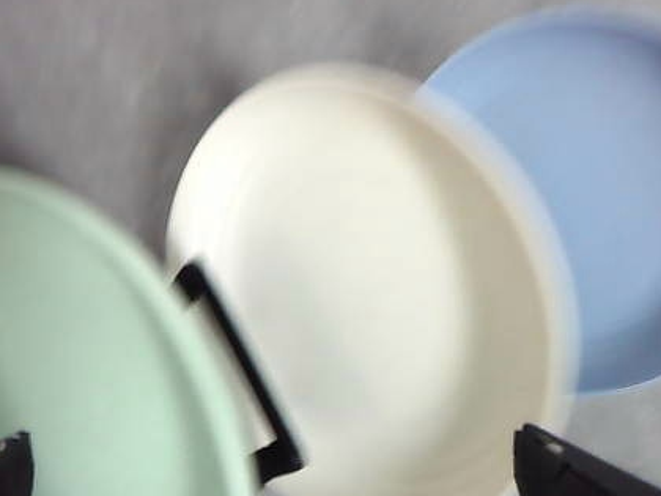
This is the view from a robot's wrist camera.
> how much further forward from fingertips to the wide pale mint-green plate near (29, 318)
That'd be 13.0 cm.
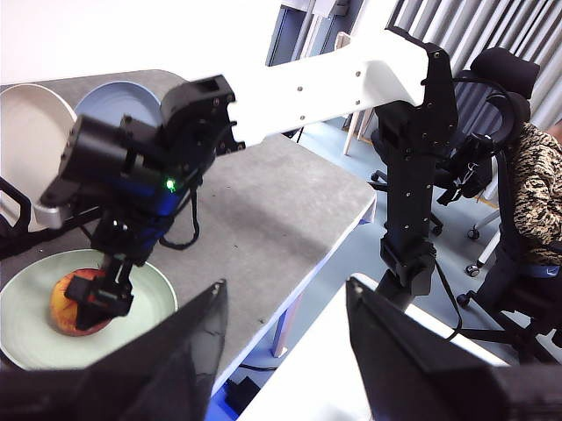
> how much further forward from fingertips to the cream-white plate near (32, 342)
That'd be 25.5 cm.
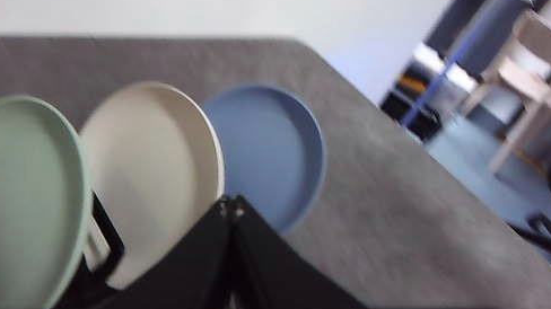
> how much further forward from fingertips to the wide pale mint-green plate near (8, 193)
That'd be 27.0 cm.
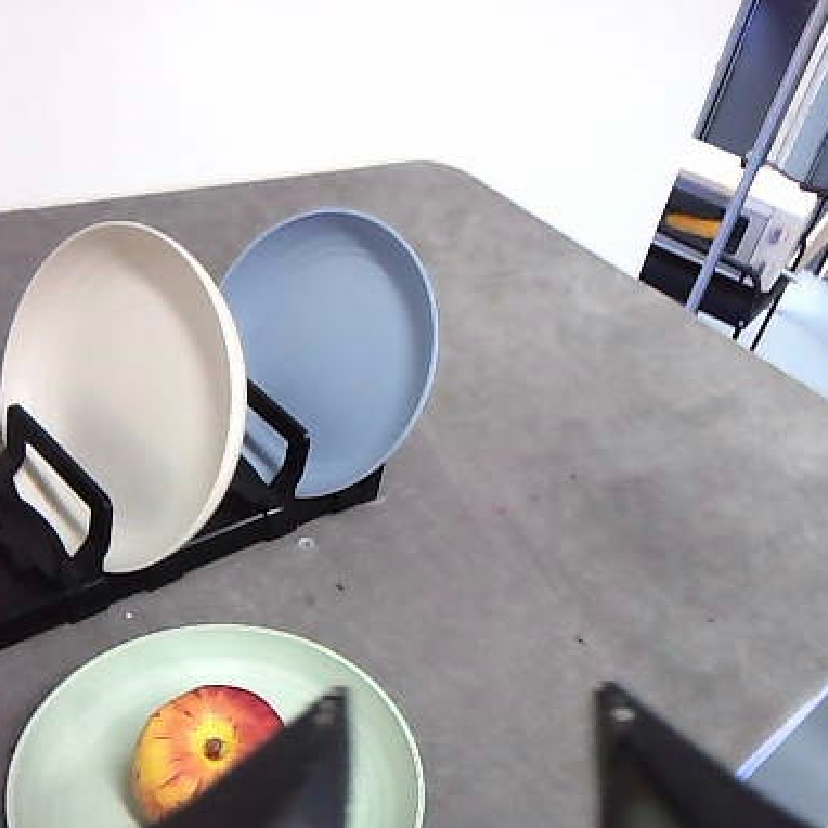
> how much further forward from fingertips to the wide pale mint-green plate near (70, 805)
That'd be 29.1 cm.
